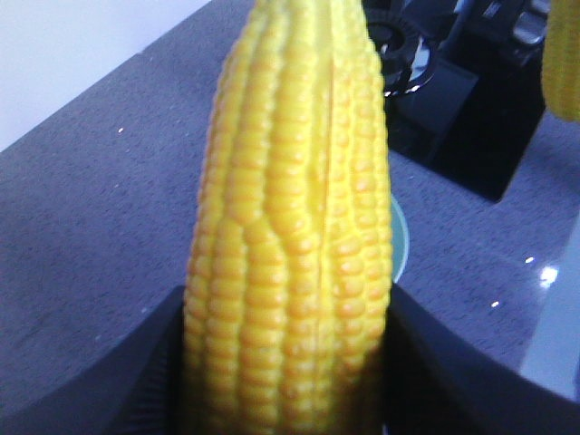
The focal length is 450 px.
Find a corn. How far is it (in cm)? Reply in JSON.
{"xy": [288, 266], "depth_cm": 8.5}
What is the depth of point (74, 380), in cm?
7.5
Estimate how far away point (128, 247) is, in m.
0.473
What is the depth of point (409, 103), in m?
0.602
